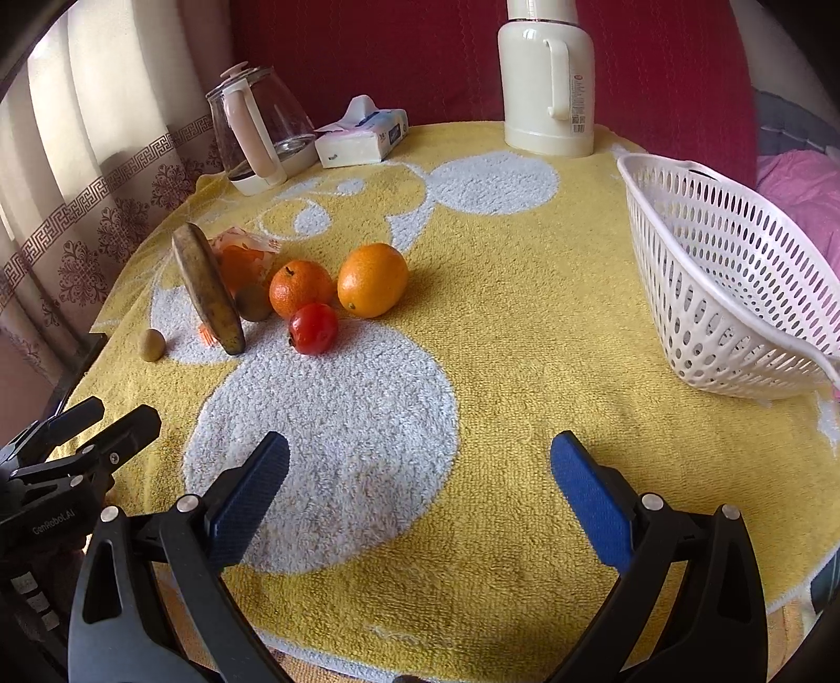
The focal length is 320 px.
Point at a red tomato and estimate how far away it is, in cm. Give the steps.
Position in the image: (313, 328)
Edge pixels: (313, 302), (313, 354)
Size in the image = 354 - 302 = 52 px
Physical size ≈ 2.8 cm
Depth = focal length * physical size / size in the image = 320 * 2.8 / 52 = 17.2 cm
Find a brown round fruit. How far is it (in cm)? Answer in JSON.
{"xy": [153, 344], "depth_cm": 19.6}
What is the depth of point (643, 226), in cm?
11.6
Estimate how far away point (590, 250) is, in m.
0.196
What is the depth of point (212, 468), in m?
0.137
